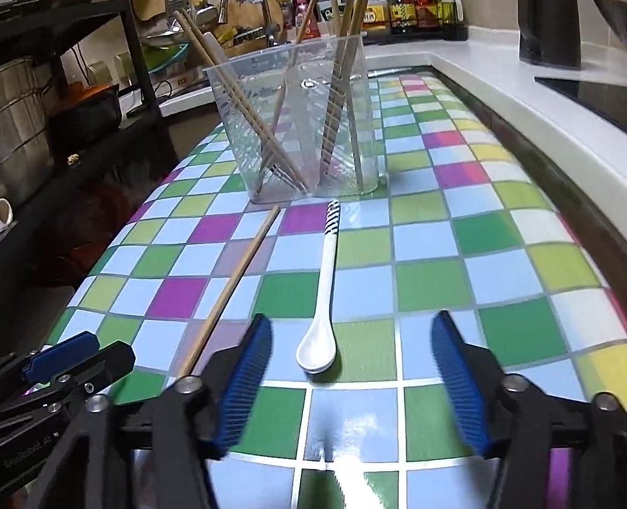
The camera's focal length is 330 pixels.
Operator: How far off is the white spoon at (324, 285) from whoever took this picture? Round it. Tell me briefly.
Robot: The range from the camera to the white spoon at (324, 285) is 23 centimetres.
Operator: How far off is the spot at (403, 148) from whoever took this picture? Round it. Tell me briefly.
Robot: The range from the camera to the spot at (403, 148) is 38 centimetres.
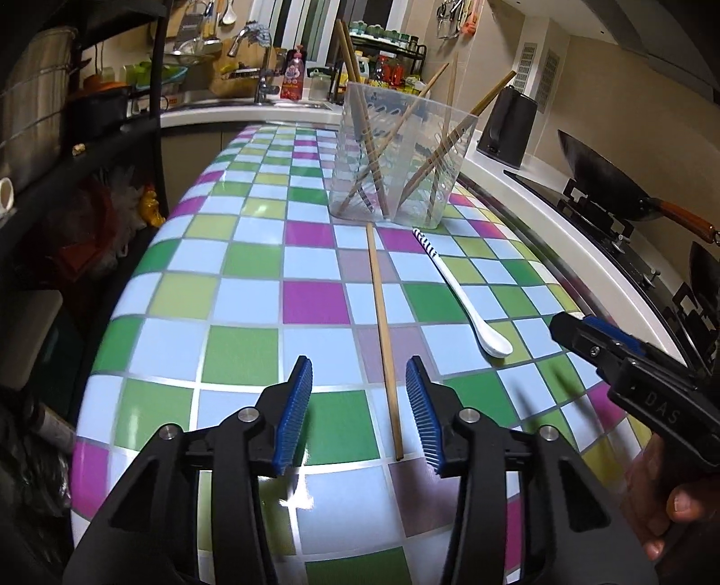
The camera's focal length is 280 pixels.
Operator: How far off is the spot at (380, 322) from whoever took this picture? Round it. Tell me briefly.
Robot: The range from the camera to the spot at (380, 322) is 20 centimetres.
Operator: How far off is the spot at (201, 335) from whoever took this picture? Round it. Tell me briefly.
Robot: The range from the camera to the spot at (201, 335) is 16 centimetres.
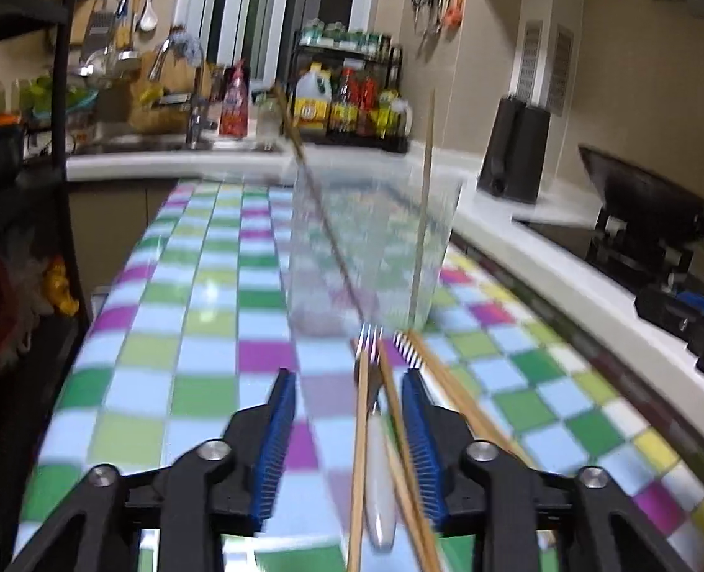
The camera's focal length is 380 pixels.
Operator: How far off is the spot at (346, 238) from whoever took this picture? Round it. Tell me briefly.
Robot: The range from the camera to the spot at (346, 238) is 32 centimetres.
Operator: How far off is the white-handled fork at (380, 475) from whoever took this picture? Round it. Tell me briefly.
Robot: The range from the camera to the white-handled fork at (380, 475) is 21 centimetres.
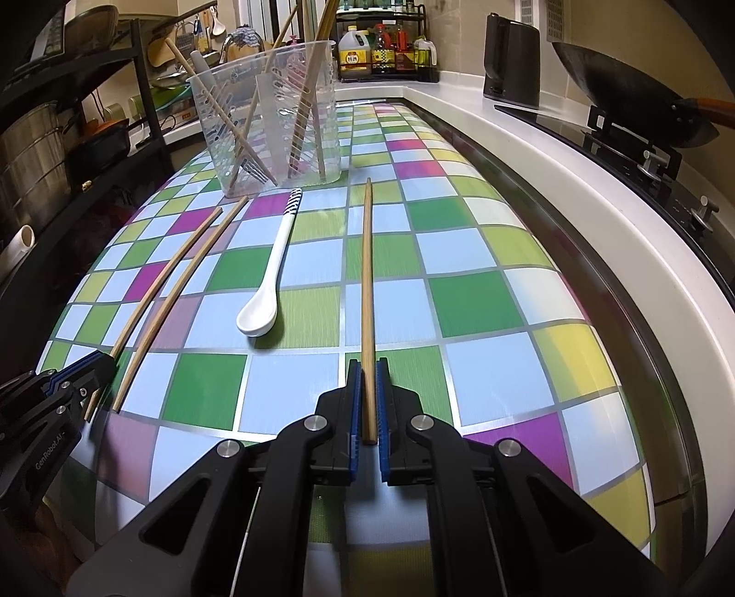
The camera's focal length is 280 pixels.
Operator: How far off is the spot at (373, 160) from whoever took this picture? Round it. Tell me briefly.
Robot: The range from the camera to the spot at (373, 160) is 31 centimetres.
Operator: How far off is the holder at (271, 120) from whoever took this picture? Round it. Tell me briefly.
Robot: The range from the camera to the holder at (271, 120) is 23 centimetres.
